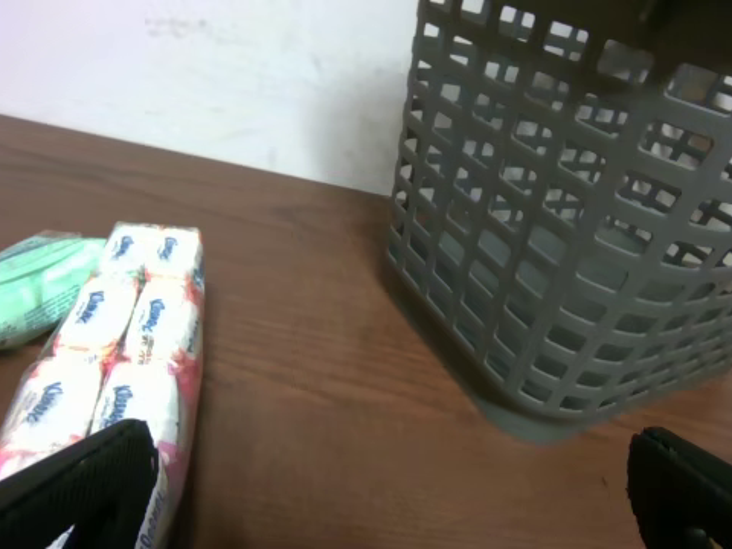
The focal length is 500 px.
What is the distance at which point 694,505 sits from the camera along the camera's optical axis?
73mm

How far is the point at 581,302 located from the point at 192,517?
22.7 centimetres

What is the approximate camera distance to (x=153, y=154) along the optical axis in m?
0.582

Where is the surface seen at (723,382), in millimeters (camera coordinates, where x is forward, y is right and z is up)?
(447, 339, -102)

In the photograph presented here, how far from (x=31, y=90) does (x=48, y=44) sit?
59mm

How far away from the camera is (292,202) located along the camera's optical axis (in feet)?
1.838

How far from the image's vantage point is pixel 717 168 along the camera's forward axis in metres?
0.194

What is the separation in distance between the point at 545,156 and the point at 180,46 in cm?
45.5

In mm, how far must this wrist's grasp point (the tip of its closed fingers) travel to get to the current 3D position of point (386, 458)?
217

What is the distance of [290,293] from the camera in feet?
1.364

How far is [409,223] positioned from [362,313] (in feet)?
0.294

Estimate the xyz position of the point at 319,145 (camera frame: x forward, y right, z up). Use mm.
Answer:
(599, -55, 155)

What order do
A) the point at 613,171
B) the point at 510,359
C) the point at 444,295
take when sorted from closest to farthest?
the point at 613,171, the point at 510,359, the point at 444,295

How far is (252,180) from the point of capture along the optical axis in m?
0.584

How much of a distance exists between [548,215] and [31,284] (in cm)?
29.5

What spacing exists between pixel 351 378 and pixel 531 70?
224mm

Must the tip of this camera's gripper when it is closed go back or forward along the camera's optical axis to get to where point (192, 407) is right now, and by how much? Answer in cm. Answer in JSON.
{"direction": "forward", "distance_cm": 15.3}

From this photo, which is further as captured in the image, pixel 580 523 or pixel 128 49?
pixel 128 49

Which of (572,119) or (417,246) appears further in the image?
(417,246)

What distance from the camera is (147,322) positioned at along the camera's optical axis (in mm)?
254

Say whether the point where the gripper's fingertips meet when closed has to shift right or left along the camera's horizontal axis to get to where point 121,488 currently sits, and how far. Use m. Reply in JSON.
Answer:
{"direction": "left", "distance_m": 0.046}

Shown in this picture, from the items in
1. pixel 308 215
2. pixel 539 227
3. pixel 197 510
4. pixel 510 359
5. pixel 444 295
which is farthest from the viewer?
pixel 308 215

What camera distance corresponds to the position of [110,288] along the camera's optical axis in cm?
26.4

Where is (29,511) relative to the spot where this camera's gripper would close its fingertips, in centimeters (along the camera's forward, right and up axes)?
(-2.9, -4.8, 0.3)

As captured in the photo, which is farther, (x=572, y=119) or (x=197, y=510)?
(x=197, y=510)

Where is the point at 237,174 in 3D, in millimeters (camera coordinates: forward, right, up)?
(586, -149, 117)

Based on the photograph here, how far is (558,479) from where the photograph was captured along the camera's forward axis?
0.311 metres
